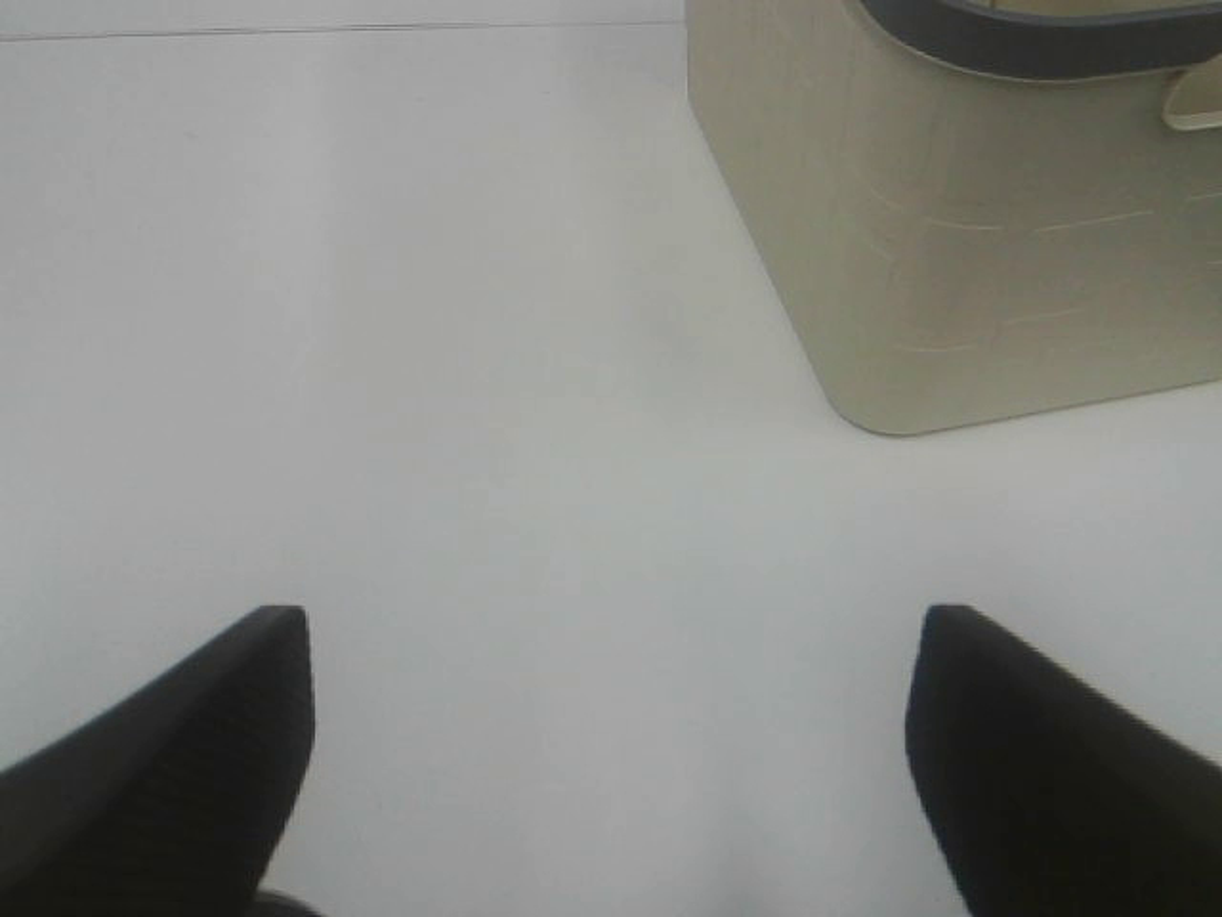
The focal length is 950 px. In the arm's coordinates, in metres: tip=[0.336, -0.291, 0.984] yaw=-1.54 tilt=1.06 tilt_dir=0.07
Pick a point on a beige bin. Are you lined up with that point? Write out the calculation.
Beige bin: at (982, 211)
Where the gripper would land if lowered vertically: below the picture
Error right in the picture ≈ 0.127 m
Error up in the picture ≈ 0.215 m
Picture right, in the arm's axes = (cos(yaw), sin(yaw)) = (cos(-1.54), sin(-1.54)) = (0.031, -1.000)
Picture up, in the arm's axes = (-sin(yaw), cos(yaw)) = (1.000, 0.031)
Move = error right * picture right + error up * picture up = 0.127 * (0.031, -1.000) + 0.215 * (1.000, 0.031) = (0.219, -0.120) m
New position = tip + move = (0.336, -0.291) + (0.219, -0.120) = (0.555, -0.411) m
Distance to move = sqrt(0.219^2 + (-0.120)^2) = 0.250 m
Lined up (within 0.02 m)? 0.250 >= 0.02, so no
